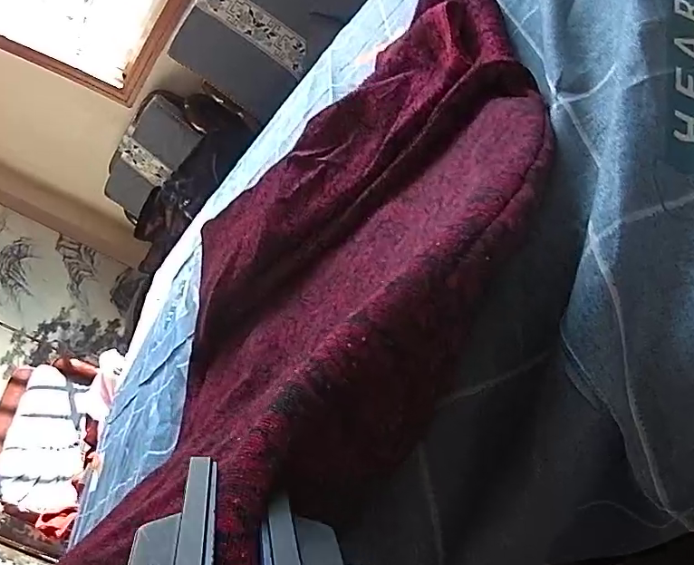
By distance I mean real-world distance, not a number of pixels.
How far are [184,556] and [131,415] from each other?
2.535 feet

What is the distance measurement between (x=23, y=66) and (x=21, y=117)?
26.8 centimetres

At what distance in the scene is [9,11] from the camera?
174.3 cm

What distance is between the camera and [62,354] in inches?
85.48

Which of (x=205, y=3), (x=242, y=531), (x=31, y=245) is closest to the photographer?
(x=242, y=531)

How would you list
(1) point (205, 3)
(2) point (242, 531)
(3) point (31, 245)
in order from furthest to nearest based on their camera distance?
(3) point (31, 245)
(1) point (205, 3)
(2) point (242, 531)

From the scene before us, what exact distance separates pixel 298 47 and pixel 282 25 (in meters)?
0.08

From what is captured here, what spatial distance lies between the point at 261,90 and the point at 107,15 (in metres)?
0.81

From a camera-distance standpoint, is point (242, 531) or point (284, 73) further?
point (284, 73)

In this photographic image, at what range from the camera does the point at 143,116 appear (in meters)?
1.85

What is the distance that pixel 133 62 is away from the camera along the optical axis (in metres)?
1.88

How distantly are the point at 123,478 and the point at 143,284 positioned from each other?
152.2cm

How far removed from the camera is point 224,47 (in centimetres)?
159.3

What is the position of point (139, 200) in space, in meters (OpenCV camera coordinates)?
(-0.804, -0.331, 2.069)

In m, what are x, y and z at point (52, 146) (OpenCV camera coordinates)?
(-1.237, -0.616, 2.113)

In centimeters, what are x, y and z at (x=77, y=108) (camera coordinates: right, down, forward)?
(-104.2, -72.4, 197.2)

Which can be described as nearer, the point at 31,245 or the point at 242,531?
the point at 242,531

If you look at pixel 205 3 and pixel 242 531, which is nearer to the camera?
pixel 242 531

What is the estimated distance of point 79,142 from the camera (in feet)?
6.89

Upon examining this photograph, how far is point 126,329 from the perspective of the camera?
2.34m

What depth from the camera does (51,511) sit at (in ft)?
5.07

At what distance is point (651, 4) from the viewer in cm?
22.6

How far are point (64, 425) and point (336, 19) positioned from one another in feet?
5.23
